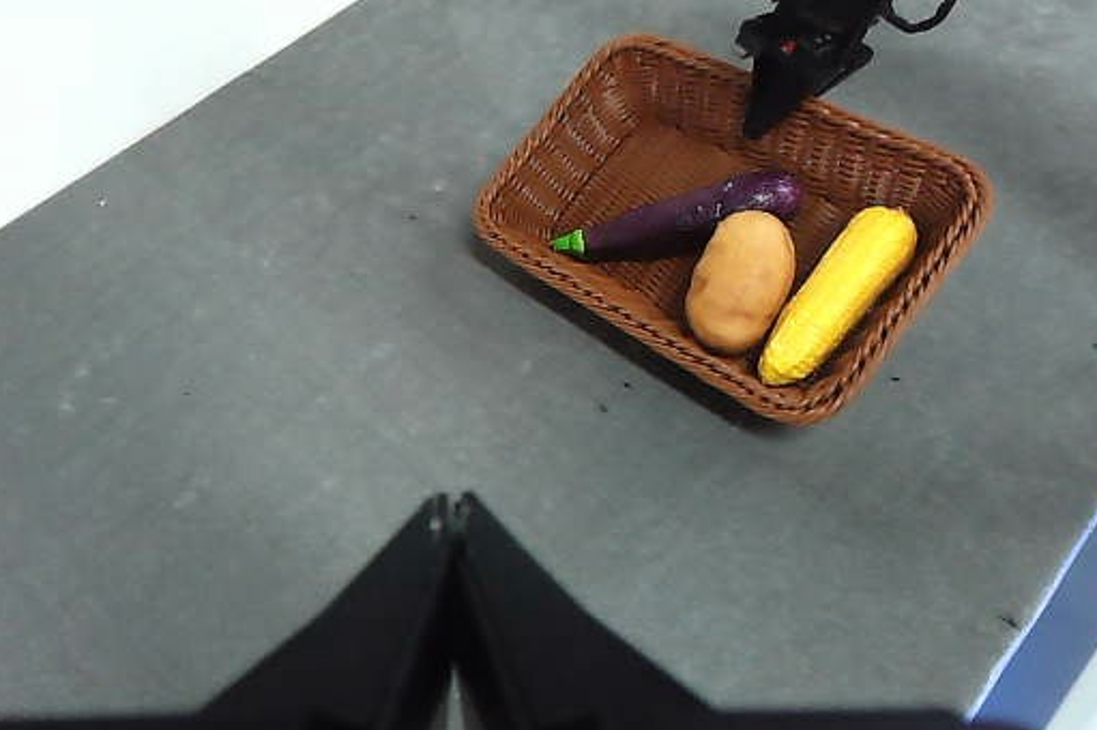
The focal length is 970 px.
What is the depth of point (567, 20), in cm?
92.1
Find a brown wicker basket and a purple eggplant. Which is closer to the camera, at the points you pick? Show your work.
Brown wicker basket: pixel (642, 127), depth: about 76.4 cm
Purple eggplant: pixel (647, 228), depth: about 65.7 cm
Depths: 65.7 < 76.4
Closer: purple eggplant
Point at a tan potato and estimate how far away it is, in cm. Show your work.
Location: (743, 273)
Edge pixels: (707, 345), (776, 216)
Apparent span = sqrt((776 - 707)^2 + (345 - 216)^2) = 146 px
Actual span: about 9.4 cm
Distance = focal length * actual span / apparent span = 970 * 9.4 / 146 = 62.5 cm
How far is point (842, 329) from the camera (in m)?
0.58
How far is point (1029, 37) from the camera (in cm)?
80.7
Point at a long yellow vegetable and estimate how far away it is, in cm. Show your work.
Location: (868, 256)
Edge pixels: (810, 275), (859, 316)
Apparent span = sqrt((859 - 810)^2 + (316 - 275)^2) = 64 px
Actual span: about 3.7 cm
Distance = focal length * actual span / apparent span = 970 * 3.7 / 64 = 56.1 cm
